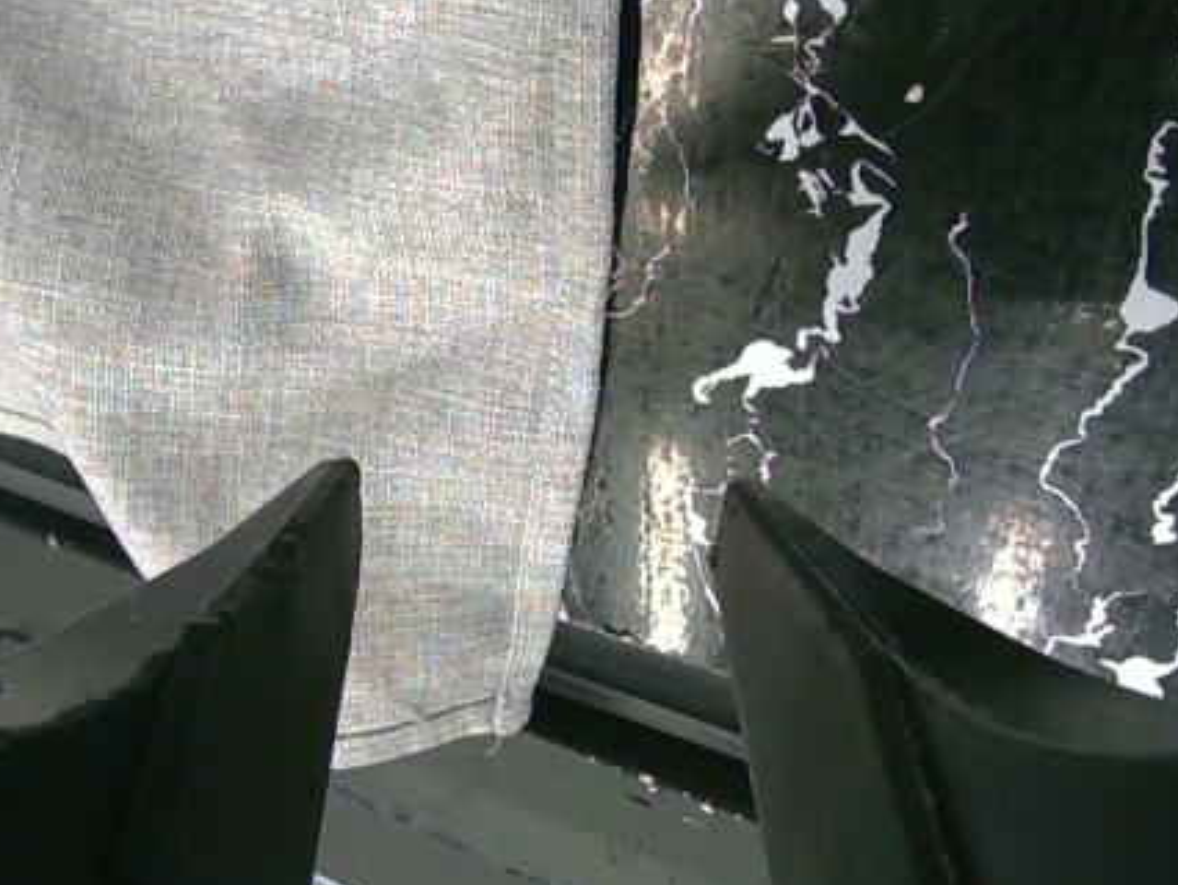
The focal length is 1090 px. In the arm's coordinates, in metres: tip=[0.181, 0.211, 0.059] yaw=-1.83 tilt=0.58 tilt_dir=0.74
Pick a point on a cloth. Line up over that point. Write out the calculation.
Cloth: at (131, 48)
Where the gripper would land: (667, 333)
Offset right in the image ≈ -0.105 m
Offset up in the image ≈ 0.037 m
Image right, in the arm's axes = (cos(yaw), sin(yaw)) = (cos(-1.83), sin(-1.83)) = (-0.256, -0.967)
Image up, in the arm's axes = (-sin(yaw), cos(yaw)) = (0.967, -0.256)
Move = offset right × image right + offset up × image up = -0.105 × (-0.256, -0.967) + 0.037 × (0.967, -0.256) = (0.063, 0.092) m
Goal = tip + move = (0.181, 0.211) + (0.063, 0.092) = (0.244, 0.303) m
Length of the move = √(0.063² + 0.092²) = 0.112 m
Already lined up (within 0.02 m)? 0.112 ≥ 0.02, so no
